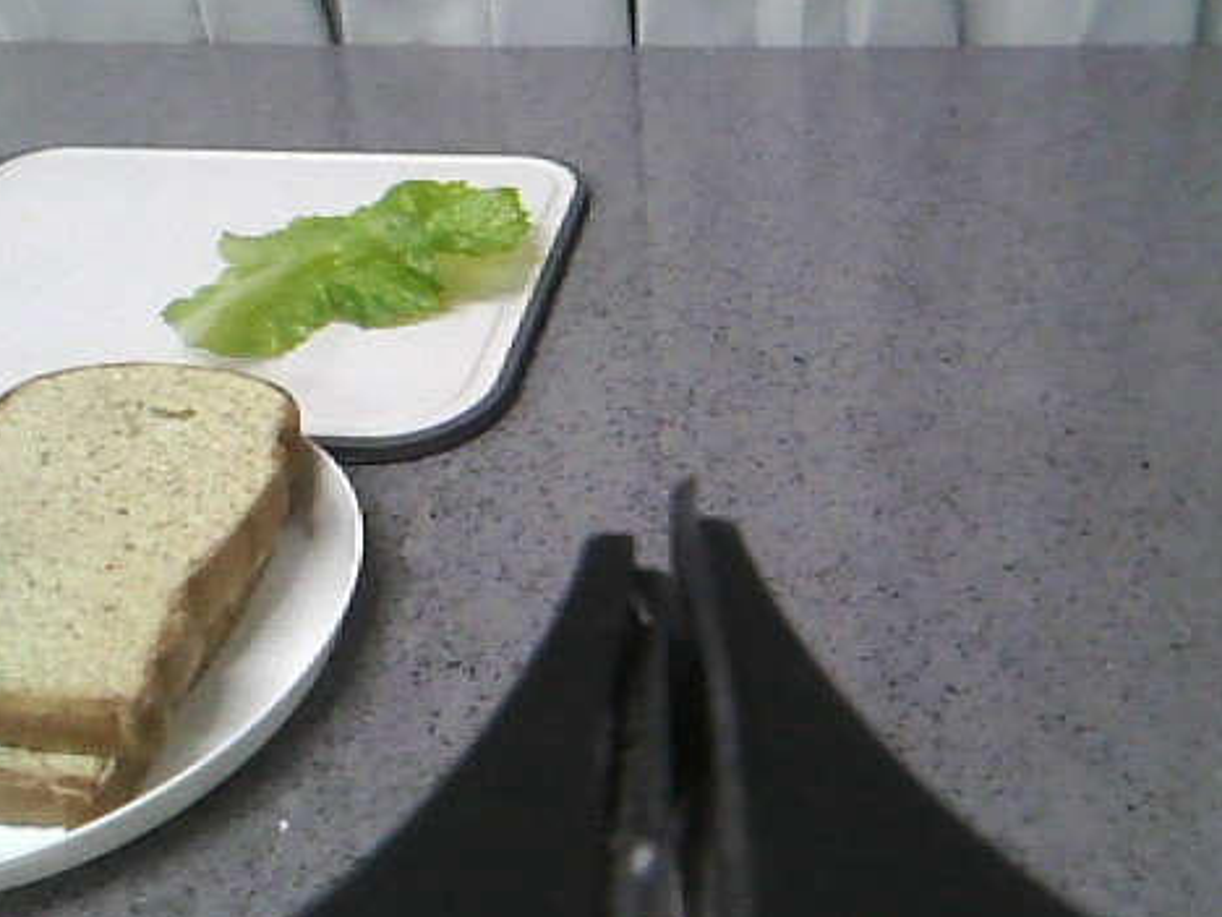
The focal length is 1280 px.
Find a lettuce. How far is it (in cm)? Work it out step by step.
Pixel: (361, 267)
Opposite edges: (170, 321), (529, 217)
Size in pixels = √((529 - 170)² + (321 - 217)²) = 374 px
Real size ≈ 14.9 cm
Depth = focal length · real size / size in pixels = 1280 · 14.9 / 374 = 51.0 cm
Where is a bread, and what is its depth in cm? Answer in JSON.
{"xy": [40, 591], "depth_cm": 33.9}
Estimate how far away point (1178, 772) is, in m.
0.32
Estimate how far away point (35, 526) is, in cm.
36.3
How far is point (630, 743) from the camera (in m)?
0.08
